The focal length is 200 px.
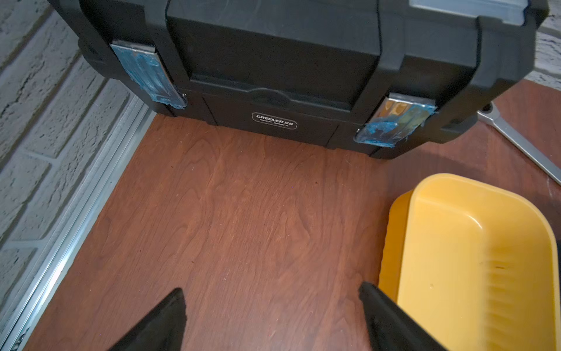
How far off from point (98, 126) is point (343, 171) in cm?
40.6

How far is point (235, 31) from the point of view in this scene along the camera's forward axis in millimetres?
153

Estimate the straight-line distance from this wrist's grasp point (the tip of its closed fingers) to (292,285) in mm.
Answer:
194

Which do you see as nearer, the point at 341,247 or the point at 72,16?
the point at 72,16

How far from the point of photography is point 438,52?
0.479 feet

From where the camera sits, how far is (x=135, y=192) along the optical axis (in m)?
0.293

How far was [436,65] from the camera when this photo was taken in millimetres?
149

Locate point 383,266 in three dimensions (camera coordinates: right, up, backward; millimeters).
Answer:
(140, -111, -260)

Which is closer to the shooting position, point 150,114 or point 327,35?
point 327,35

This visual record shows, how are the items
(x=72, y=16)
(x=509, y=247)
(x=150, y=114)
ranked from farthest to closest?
1. (x=150, y=114)
2. (x=509, y=247)
3. (x=72, y=16)

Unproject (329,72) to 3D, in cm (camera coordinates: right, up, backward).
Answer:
(4.5, 8.5, -17.0)

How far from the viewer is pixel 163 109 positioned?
296 mm

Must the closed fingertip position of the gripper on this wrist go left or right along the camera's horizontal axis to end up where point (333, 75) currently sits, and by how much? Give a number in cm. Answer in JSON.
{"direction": "right", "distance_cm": 4.9}

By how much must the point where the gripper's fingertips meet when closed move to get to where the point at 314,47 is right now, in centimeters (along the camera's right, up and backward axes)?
(2.8, 14.5, -5.7)

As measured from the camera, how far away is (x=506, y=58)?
145 millimetres

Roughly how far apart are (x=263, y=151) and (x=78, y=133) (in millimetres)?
284

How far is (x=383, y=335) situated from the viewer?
0.259ft

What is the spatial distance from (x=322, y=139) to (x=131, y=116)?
338 millimetres

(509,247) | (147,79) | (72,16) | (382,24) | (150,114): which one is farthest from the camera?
(150,114)

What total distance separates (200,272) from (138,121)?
268mm

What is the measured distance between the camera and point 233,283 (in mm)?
267

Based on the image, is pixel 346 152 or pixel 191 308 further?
pixel 346 152

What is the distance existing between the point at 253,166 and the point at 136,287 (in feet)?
0.723

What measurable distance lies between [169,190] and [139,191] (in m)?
0.043

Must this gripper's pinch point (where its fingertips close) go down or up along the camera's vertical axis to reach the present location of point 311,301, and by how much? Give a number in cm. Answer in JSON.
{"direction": "down", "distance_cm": 10.5}

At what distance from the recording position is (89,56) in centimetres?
21.0

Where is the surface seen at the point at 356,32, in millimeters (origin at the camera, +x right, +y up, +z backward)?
(59, 102, -147)
